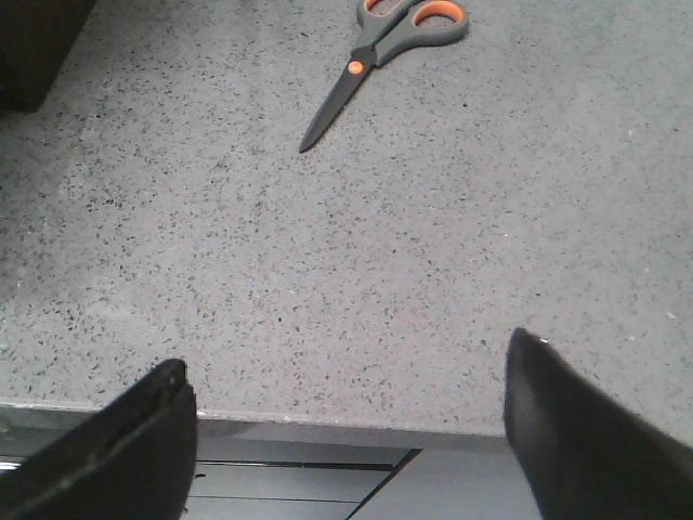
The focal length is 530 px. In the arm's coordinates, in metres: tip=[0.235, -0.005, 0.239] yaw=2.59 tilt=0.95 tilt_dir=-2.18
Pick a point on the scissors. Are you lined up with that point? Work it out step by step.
Scissors: at (393, 33)
Spot straight below the gripper: (331, 499)
Error right in the picture ≈ 0.044 m
Error up in the picture ≈ 0.308 m
Picture right, in the arm's axes = (cos(yaw), sin(yaw)) = (cos(2.59), sin(2.59)) = (-0.852, 0.524)
Picture up, in the arm's axes = (-sin(yaw), cos(yaw)) = (-0.524, -0.852)
Move = error right × picture right + error up × picture up = 0.044 × (-0.852, 0.524) + 0.308 × (-0.524, -0.852) = (-0.199, -0.239) m
Target = tip + move = (0.235, -0.005) + (-0.199, -0.239) = (0.036, -0.244) m
Length of the move = √((-0.199)² + (-0.239)²) = 0.311 m
Lined up (within 0.02 m)? 0.311 ≥ 0.02, so no
